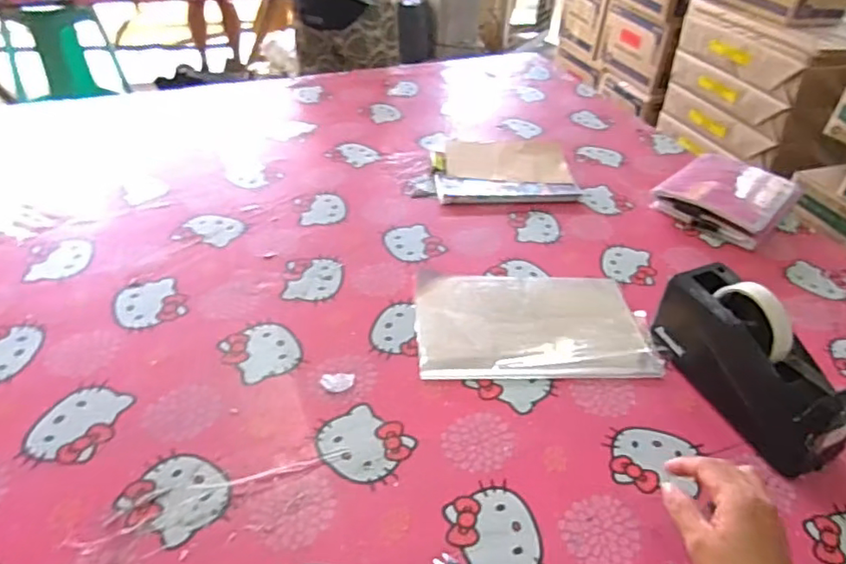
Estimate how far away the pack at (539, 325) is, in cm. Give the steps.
Edges: (415, 325), (647, 325)
Real span ≈ 26.8 cm
Span in pixels = 647 − 415 = 232 px
Focal length ≈ 580 px
Depth = focal length × real span ÷ span in pixels = 580 × 26.8 ÷ 232 = 67.0 cm
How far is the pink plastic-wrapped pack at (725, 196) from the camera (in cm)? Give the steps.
Edges: (670, 176), (780, 222)
Real span ≈ 18.4 cm
Span in pixels = √((780 − 670)² + (222 − 176)²) = 119 px
Depth = focal length × real span ÷ span in pixels = 580 × 18.4 ÷ 119 = 89.7 cm
